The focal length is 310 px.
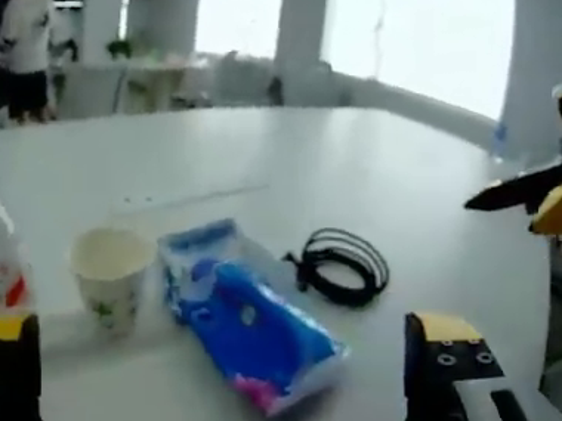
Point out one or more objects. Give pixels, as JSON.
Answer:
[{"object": "windows", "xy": [429, 2]}]

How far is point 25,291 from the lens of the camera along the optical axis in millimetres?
159

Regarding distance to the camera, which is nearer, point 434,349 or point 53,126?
point 434,349

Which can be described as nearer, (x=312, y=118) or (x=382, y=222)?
(x=382, y=222)

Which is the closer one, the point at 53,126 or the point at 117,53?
the point at 53,126

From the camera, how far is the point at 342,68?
8.624 feet

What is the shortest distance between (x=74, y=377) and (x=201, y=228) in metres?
0.222

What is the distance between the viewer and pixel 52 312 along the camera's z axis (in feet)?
0.738

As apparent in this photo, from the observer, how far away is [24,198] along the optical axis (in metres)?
0.365

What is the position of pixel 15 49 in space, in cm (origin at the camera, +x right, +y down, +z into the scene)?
(-183.5, -114.3, 140.5)

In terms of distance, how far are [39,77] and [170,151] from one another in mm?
2043

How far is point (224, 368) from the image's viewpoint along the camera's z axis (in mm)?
199

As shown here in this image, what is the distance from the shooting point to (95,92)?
1273 millimetres

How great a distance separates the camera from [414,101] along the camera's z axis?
222.7cm

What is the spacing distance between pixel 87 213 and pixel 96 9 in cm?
568.6

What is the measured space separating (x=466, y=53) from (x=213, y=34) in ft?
10.823

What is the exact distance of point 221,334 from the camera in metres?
0.224

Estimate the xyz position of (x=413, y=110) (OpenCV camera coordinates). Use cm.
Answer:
(108.4, -75.9, 226.0)
